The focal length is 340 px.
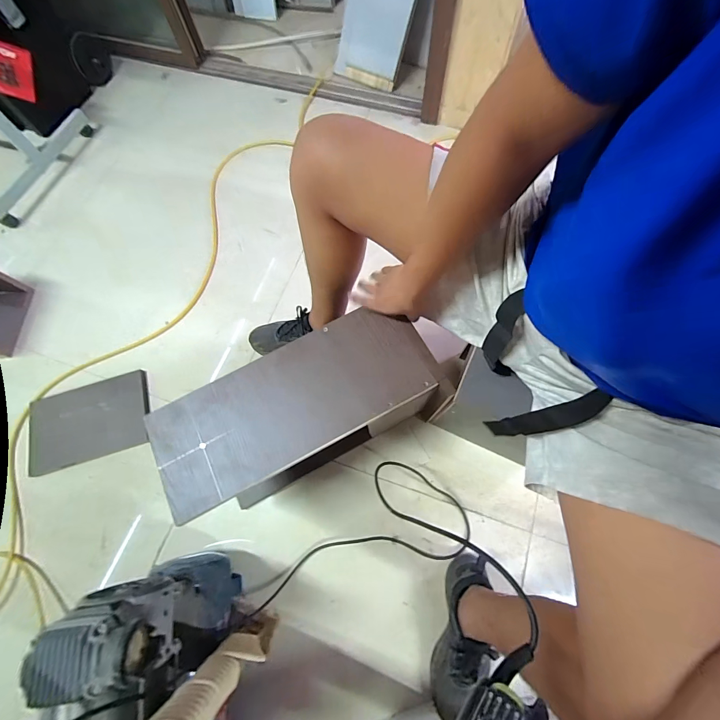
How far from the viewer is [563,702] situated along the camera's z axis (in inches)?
14.41

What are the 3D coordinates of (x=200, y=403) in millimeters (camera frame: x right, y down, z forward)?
(-286, 78, 609)

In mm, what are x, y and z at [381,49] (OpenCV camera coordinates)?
(82, -1178, 1292)

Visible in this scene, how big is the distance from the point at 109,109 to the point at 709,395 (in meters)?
1.920

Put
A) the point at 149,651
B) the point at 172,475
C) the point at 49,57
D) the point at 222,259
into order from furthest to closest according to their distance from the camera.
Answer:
the point at 49,57, the point at 222,259, the point at 172,475, the point at 149,651

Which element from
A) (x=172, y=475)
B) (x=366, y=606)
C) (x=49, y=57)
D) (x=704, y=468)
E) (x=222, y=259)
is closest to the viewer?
(x=704, y=468)

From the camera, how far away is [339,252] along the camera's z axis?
24.93 inches

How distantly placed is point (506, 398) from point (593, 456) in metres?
0.205

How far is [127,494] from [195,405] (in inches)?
18.12

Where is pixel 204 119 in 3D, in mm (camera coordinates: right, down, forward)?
(-605, -935, 1324)

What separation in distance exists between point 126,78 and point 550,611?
2.111 metres

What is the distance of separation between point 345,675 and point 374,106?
1720 millimetres

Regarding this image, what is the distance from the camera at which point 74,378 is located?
94.3 centimetres

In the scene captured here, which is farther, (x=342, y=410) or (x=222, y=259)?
(x=222, y=259)

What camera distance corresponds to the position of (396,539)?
30.86 inches

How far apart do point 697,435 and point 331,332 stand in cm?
51.7

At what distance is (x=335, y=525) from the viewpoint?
795 millimetres

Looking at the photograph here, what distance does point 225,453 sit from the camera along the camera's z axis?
576 millimetres

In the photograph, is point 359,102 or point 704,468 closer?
point 704,468

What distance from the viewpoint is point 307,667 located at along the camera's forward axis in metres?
0.724

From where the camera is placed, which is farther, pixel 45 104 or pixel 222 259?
pixel 45 104

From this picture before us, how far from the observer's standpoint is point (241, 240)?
1.057m

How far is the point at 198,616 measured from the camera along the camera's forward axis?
63.4 cm
